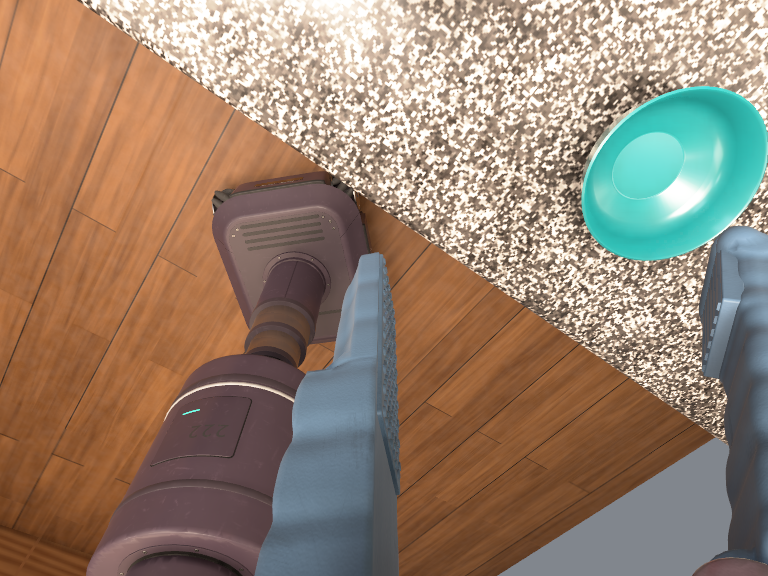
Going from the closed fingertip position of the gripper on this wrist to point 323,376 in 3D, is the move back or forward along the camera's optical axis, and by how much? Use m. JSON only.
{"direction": "back", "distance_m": 0.073}

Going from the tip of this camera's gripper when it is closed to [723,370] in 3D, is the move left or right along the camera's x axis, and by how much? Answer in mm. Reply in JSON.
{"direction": "right", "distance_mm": 103}

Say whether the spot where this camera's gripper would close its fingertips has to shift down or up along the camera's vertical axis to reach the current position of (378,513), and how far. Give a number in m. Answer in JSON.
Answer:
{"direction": "down", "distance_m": 0.048}

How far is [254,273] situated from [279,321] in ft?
1.077

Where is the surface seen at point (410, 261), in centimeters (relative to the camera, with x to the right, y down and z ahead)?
(8.8, -8.8, 155.4)

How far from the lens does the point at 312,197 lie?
4.129 ft

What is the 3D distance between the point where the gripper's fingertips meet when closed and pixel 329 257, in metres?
1.133

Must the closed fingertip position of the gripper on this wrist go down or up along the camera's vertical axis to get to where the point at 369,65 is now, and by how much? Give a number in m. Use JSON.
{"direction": "up", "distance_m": 0.205}

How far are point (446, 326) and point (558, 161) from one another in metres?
1.241

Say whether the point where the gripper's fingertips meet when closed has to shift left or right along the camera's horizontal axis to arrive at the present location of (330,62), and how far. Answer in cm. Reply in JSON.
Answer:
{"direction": "left", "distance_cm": 5.2}

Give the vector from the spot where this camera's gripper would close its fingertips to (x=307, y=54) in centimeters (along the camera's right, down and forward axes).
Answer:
(-7.3, -21.3, 22.5)

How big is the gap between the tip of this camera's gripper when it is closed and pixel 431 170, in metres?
0.308

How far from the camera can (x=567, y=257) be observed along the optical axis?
1.756 ft

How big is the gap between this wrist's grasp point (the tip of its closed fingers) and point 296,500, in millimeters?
117

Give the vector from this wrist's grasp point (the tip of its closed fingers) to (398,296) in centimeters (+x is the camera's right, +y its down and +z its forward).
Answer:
(4.7, 3.0, 142.1)

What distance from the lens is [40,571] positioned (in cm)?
227.9

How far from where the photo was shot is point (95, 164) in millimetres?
1390

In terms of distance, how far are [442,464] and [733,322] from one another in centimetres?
208.9

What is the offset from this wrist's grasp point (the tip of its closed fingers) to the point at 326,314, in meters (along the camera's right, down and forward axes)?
(-0.177, 0.081, 1.219)

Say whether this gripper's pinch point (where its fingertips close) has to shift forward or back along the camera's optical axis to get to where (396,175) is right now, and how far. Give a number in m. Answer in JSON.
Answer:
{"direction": "forward", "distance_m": 0.283}
